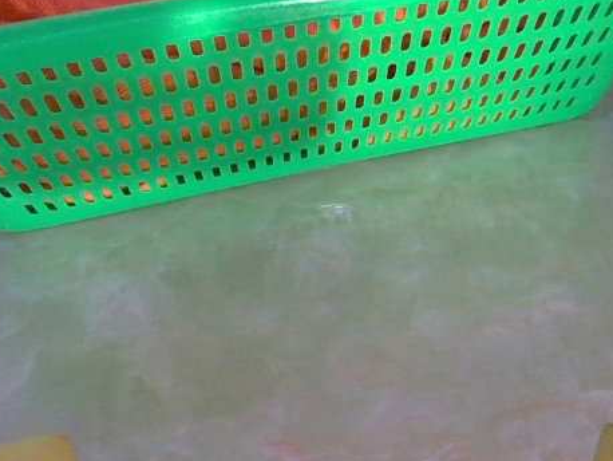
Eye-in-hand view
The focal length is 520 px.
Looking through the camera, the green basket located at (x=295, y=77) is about 0.178 m away.
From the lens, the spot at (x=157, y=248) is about 0.214 m away.
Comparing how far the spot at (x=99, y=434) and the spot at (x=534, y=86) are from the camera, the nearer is the spot at (x=99, y=434).
